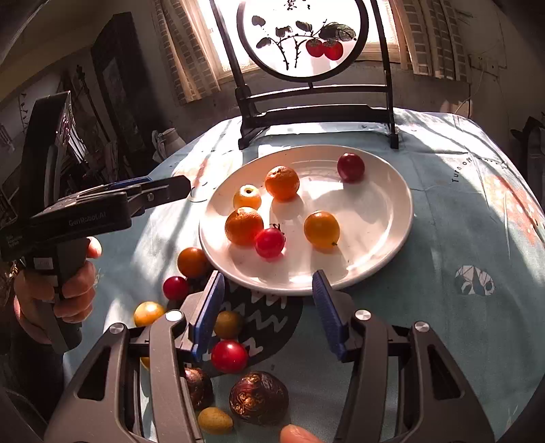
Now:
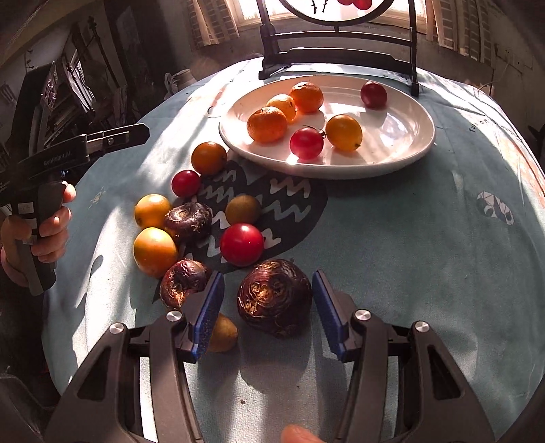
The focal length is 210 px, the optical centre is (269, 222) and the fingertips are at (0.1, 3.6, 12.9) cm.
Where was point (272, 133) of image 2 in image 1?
[249, 237]
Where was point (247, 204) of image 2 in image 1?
[229, 322]
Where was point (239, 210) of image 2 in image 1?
[224, 327]
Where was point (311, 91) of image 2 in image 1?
[285, 179]
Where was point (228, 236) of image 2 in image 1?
[216, 351]
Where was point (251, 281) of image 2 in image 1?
[238, 391]
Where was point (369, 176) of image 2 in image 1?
[346, 285]
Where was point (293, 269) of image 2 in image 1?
[271, 382]
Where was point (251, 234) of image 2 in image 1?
[235, 351]
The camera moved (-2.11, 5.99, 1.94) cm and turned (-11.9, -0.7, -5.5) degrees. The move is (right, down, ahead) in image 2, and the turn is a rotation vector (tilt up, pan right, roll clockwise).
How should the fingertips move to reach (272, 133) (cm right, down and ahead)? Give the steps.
In image 1: (249, 237)
Lens distortion: too large to triangulate
Estimated depth ≈ 20.3 cm
Right of the camera ≈ 0.3 cm
Down from the camera ≈ -9.2 cm
Offset = (right, down, depth) − fingertips = (0.3, -9.2, 20.3) − (0.1, 3.6, 12.9) = (0.2, -12.8, 7.4) cm
Between the fingers? no
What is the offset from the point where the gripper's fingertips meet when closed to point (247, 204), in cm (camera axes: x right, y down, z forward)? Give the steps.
In image 1: (229, 322)
Lens distortion: too large to triangulate
Estimated depth ≈ 15.7 cm
Right of the camera = (x − centre x) × depth / focal length = (247 − 269) × 15.7 / 210 = -1.6 cm
Down from the camera = (y − centre y) × depth / focal length = (204 − 222) × 15.7 / 210 = -1.3 cm
Offset = (right, down, depth) − fingertips = (-1.6, -1.3, 15.7) − (0.1, 3.6, 12.9) = (-1.7, -4.9, 2.8) cm
Between the fingers? no
